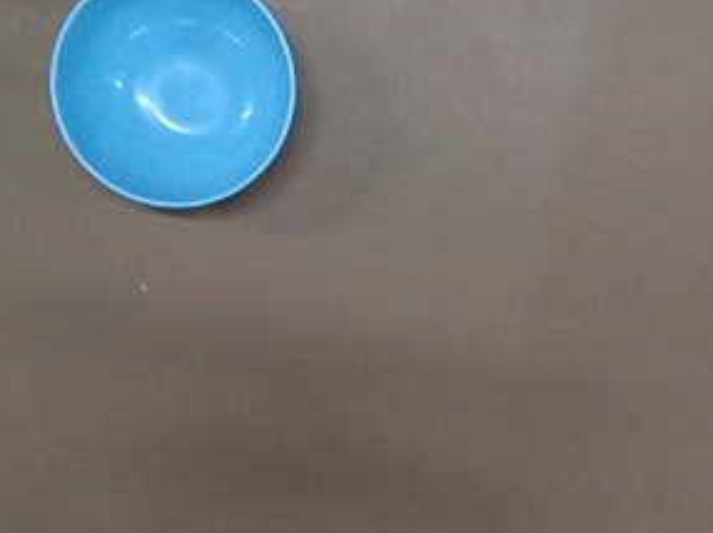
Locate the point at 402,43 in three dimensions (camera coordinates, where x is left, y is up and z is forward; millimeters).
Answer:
(-29, 135, 583)

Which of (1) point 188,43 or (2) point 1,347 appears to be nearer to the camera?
(1) point 188,43

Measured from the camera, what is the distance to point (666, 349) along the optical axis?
0.599 metres

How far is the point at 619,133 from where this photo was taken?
23.00 inches

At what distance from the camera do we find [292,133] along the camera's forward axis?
23.29 inches

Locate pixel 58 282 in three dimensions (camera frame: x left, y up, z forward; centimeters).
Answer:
(18.1, -1.0, 60.8)

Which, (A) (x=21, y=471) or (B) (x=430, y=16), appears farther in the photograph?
(A) (x=21, y=471)

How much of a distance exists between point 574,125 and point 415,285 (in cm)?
13.9

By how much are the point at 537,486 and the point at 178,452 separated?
22.9 cm

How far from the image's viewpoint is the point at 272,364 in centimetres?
60.9

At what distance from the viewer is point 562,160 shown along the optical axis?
0.588 meters

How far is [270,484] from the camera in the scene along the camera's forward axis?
0.618m

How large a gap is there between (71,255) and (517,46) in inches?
11.82

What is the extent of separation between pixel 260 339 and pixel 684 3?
332 millimetres

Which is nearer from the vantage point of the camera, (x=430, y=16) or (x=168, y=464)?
(x=430, y=16)

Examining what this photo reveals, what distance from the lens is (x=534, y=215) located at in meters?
0.592

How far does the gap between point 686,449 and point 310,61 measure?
0.341 meters

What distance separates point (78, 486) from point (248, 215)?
0.203 metres

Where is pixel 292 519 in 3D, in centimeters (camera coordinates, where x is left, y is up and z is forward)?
(3.9, -16.1, 62.0)

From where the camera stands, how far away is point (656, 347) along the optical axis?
23.59 inches

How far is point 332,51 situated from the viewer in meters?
0.585
